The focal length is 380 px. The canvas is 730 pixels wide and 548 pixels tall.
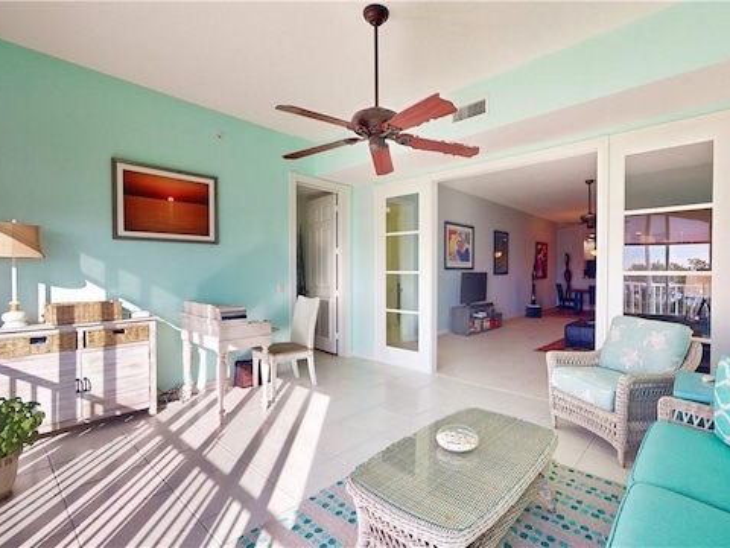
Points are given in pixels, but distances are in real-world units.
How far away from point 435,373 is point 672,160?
3.00 m

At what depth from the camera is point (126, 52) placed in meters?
2.95

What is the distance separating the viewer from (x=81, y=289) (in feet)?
10.4

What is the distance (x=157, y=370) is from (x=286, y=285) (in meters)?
1.57

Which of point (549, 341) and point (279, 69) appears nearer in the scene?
point (279, 69)

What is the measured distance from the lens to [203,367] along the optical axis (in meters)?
3.86

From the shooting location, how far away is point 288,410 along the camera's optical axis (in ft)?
10.7

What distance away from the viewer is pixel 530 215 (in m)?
9.32

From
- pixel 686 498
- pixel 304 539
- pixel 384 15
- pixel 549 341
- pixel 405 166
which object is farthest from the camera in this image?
pixel 549 341

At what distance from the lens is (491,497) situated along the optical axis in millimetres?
1310

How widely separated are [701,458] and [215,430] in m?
2.90

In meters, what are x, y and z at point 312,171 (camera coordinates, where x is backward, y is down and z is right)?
(-4.74, -1.28, -0.63)

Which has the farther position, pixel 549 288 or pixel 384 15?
pixel 549 288

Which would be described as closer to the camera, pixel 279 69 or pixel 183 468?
pixel 183 468

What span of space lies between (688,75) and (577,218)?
8594 mm

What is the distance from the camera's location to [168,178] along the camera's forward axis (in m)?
3.63

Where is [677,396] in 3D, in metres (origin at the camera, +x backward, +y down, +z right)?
(-1.88, 0.65, 1.67)

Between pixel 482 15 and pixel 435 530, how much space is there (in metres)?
2.78

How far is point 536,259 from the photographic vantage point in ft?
31.6

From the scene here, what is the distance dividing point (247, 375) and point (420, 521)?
3039mm

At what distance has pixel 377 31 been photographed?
2512 millimetres

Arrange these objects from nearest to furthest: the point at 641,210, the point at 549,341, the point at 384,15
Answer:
the point at 384,15, the point at 641,210, the point at 549,341

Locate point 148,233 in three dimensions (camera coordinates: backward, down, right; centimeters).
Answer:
(-353, -36, -193)
